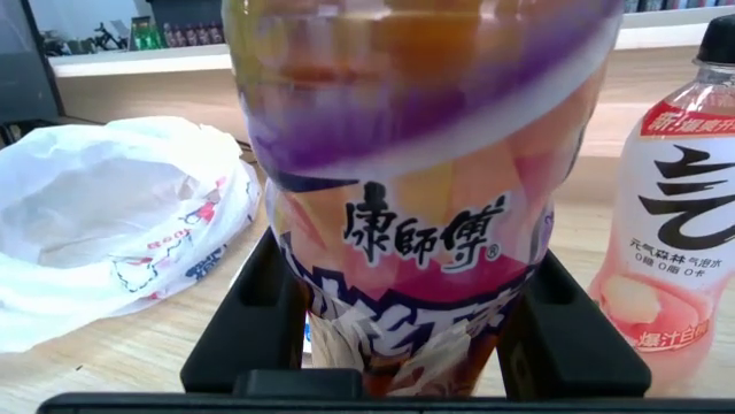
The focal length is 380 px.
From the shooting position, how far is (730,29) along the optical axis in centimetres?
14.7

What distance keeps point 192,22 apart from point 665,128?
7.793 ft

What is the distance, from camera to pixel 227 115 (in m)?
0.70

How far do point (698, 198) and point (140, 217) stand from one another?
58.9 cm

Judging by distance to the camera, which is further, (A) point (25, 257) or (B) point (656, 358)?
(A) point (25, 257)

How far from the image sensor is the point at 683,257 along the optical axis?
0.600 feet

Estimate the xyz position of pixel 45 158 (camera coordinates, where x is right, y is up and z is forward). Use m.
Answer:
(-0.398, 0.060, 0.462)

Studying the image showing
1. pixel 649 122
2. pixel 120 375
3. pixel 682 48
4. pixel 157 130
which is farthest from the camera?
pixel 157 130

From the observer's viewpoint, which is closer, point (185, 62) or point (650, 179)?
point (650, 179)

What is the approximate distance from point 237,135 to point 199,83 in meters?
0.11

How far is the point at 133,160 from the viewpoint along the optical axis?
0.52m

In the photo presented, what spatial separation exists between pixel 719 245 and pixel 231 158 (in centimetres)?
46.7

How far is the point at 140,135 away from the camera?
509 mm

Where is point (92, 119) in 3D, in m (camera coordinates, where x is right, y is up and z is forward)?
(-0.591, 0.189, 0.805)

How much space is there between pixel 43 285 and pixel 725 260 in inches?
20.35

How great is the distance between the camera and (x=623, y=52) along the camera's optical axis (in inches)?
17.23

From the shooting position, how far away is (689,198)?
16.9 centimetres

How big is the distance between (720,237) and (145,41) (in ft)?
8.46

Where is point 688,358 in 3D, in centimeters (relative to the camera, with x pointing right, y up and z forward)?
(17.9, -8.4, 20.4)

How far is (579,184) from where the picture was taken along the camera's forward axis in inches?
17.93

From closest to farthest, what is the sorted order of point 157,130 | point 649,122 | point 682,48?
point 649,122 < point 682,48 < point 157,130

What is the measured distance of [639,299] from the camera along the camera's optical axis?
8.21 inches

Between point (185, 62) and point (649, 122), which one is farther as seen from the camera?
point (185, 62)
